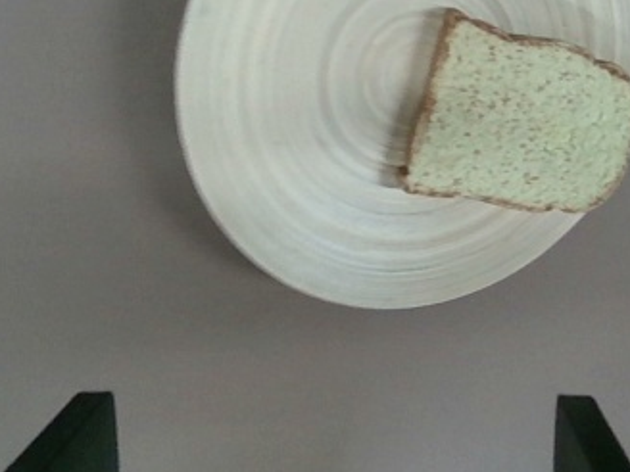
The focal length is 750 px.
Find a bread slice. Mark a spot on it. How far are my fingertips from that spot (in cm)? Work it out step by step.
Where the fingertips would meet: at (335, 439), depth ≈ 16.4 cm
Bread slice: at (527, 121), depth ≈ 47.6 cm
Ahead = object depth - fingertip depth = 47.6 - 16.4 = 31.2 cm
Right of the fingertips ≈ 10.3 cm
Down from the fingertips ≈ -8.5 cm
Distance = √(ahead² + right² + down²) = √(31.2² + 10.3² + (-8.5)²) = 33.9 cm
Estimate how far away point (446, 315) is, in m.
0.567
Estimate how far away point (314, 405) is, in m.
0.556
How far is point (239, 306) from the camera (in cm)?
50.5
